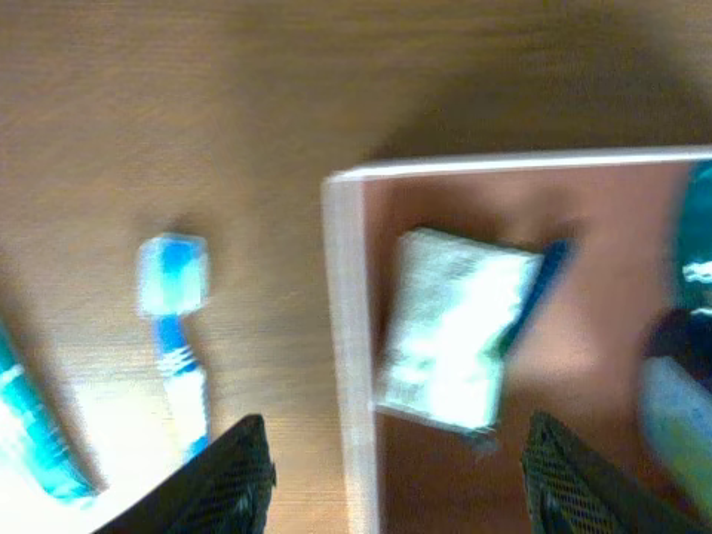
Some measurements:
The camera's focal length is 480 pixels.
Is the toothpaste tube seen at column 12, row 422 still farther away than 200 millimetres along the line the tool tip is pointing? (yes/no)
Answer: no
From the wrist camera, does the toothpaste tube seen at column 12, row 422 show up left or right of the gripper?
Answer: Looks like left.
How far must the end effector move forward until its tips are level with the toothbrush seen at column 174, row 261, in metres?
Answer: I'd say 0.137 metres.
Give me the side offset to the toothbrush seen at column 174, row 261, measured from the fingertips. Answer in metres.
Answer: Should be 0.108 metres left.
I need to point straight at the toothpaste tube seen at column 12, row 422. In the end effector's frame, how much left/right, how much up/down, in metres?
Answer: Go 0.200 metres left and 0.108 metres down.
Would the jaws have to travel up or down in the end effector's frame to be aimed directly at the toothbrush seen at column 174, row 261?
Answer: The gripper should go down.
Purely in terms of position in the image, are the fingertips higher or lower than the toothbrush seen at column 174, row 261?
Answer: The fingertips are lower in the image.
